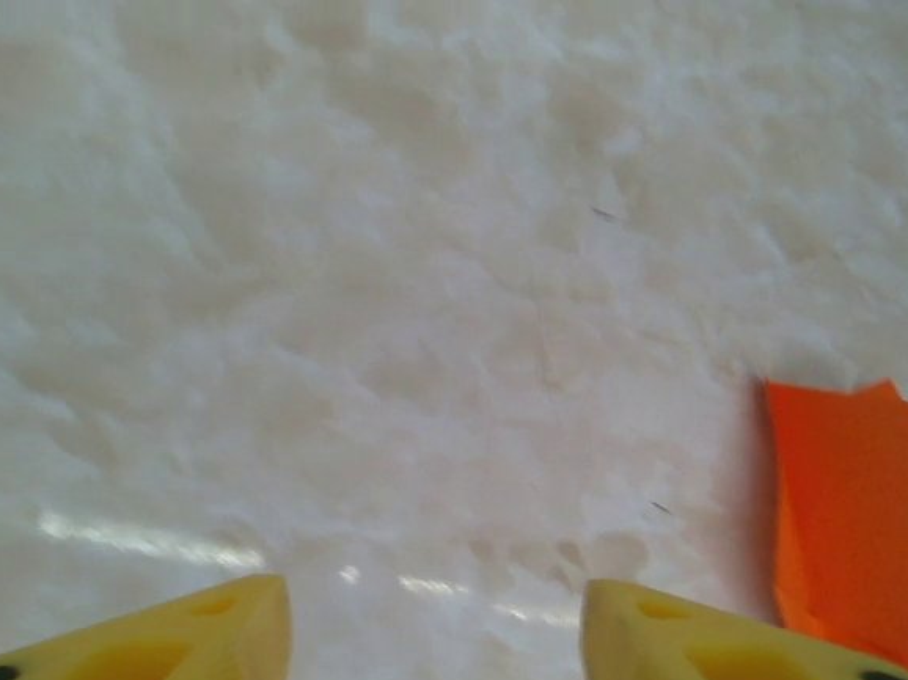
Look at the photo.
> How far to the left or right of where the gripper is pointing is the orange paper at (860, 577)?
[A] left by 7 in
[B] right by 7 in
[B]
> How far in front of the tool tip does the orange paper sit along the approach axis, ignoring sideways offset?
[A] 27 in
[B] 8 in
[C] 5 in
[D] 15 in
[C]
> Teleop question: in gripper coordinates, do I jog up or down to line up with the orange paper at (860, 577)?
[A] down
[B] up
[A]
